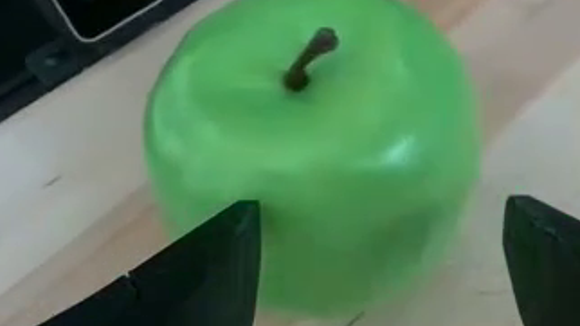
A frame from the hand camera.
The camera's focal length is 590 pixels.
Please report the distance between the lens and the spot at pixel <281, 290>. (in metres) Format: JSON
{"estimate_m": 0.129}
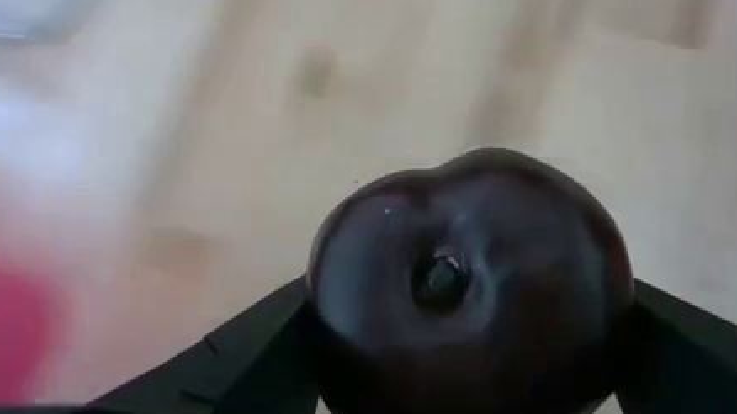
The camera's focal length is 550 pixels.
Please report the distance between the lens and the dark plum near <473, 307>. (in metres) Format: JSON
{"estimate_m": 0.081}
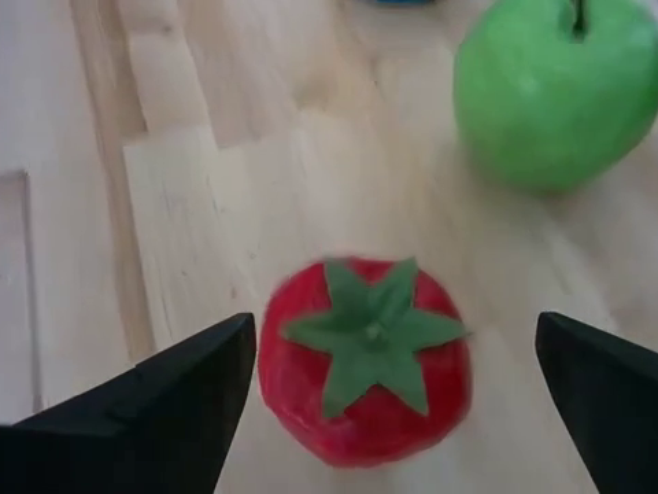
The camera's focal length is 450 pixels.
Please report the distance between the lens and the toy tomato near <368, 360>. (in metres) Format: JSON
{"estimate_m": 0.112}
